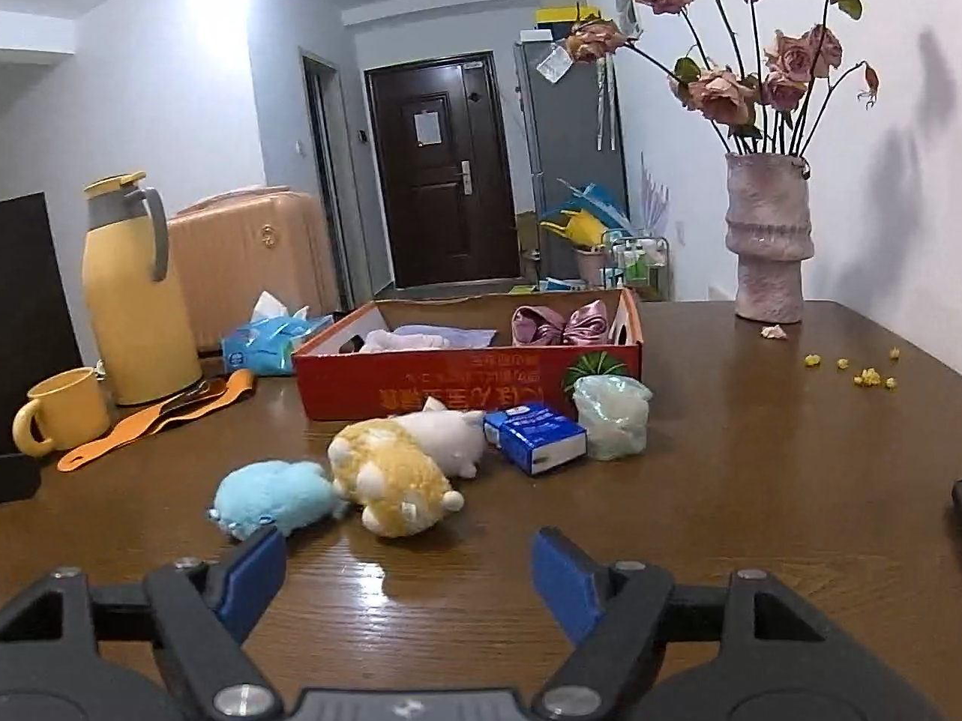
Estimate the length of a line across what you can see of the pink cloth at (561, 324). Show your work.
True size ≈ 11.0 cm
Endpoints: (511, 329), (608, 321)
Size in the image = sqrt((608 - 511)^2 + (329 - 321)^2) = 97 px
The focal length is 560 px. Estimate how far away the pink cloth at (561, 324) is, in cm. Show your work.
Depth = focal length * true size / size in the image = 560 * 11.0 / 97 = 63.5 cm
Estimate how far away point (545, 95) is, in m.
2.75
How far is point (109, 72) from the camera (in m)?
2.66
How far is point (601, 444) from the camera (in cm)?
40.0
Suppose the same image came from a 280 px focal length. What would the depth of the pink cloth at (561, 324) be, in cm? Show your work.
Depth = focal length * true size / size in the image = 280 * 11.0 / 97 = 31.8 cm
